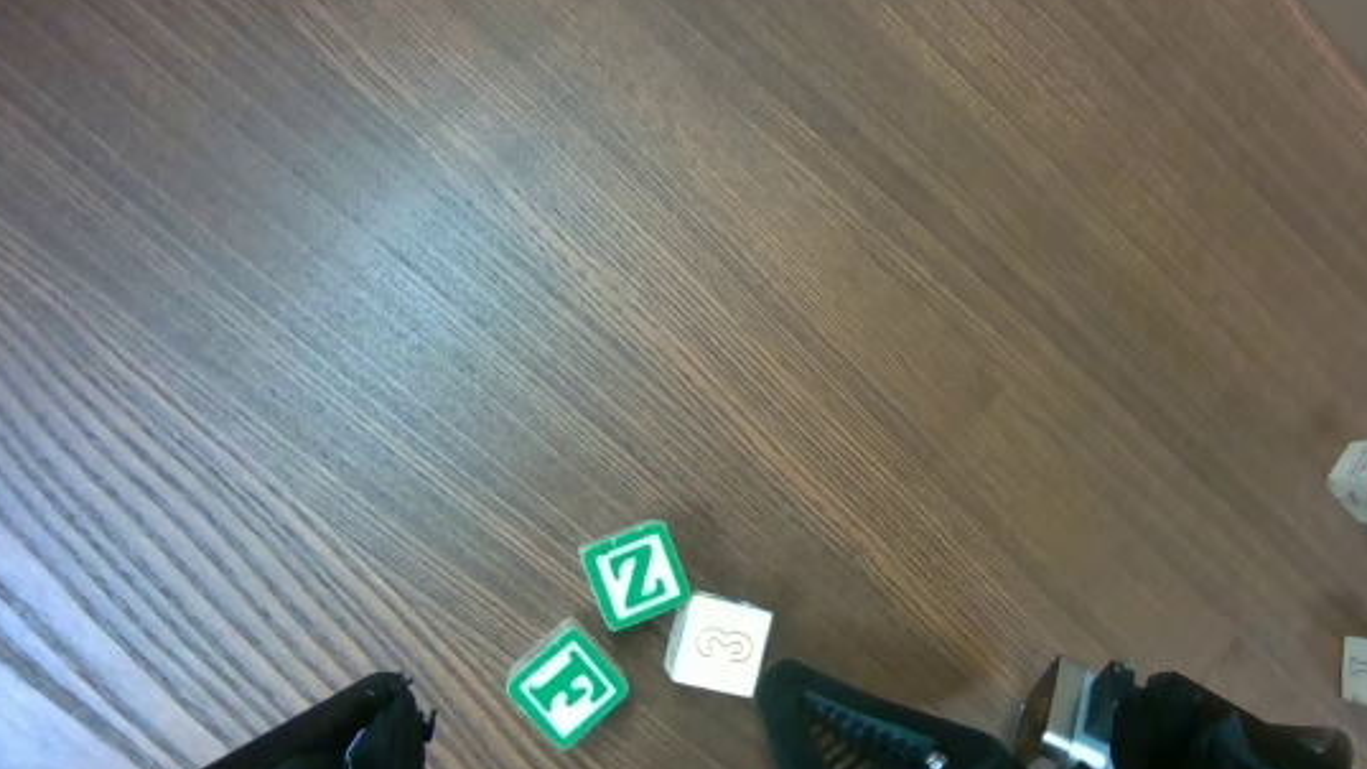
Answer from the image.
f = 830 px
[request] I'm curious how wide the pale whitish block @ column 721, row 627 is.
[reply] 3.2 cm.
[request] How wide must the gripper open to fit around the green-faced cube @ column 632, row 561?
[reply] 2.9 cm.
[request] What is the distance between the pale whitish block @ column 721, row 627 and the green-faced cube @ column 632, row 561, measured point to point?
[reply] 3.8 cm.
